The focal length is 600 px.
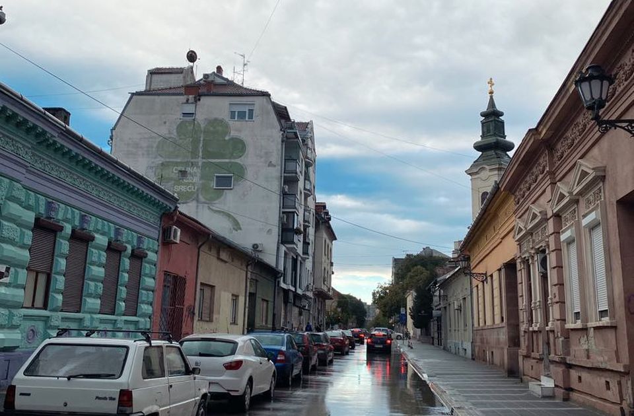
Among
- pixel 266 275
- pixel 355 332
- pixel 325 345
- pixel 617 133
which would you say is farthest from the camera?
pixel 355 332

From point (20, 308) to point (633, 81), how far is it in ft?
39.0

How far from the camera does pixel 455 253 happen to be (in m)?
49.5

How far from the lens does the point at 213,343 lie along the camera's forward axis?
1238 centimetres

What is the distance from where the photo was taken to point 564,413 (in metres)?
11.8

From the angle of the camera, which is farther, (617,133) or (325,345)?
(325,345)

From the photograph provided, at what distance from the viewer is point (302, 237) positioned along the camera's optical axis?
48.1m

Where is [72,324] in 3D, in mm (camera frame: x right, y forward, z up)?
(-5669, 13859, -2708)

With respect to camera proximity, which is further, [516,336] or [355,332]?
[355,332]

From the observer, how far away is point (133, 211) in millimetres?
16844

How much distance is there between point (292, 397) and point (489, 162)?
2959cm

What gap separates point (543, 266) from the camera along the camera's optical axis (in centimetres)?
1612

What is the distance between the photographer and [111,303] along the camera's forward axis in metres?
16.0

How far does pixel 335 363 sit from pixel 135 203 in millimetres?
16427

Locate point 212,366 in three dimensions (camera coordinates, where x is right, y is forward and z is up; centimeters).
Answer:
(-208, 1187, -315)

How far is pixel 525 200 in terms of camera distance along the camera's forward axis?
17.9 meters

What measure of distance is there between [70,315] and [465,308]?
1021 inches

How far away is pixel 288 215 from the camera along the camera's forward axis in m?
40.0

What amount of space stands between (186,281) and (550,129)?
42.9 ft

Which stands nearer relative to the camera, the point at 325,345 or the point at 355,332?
the point at 325,345

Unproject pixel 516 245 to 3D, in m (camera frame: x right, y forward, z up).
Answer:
(6.47, 19.31, -1.21)

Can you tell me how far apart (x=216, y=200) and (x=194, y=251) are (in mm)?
16216

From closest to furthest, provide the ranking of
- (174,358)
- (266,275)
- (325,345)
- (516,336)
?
1. (174,358)
2. (516,336)
3. (325,345)
4. (266,275)
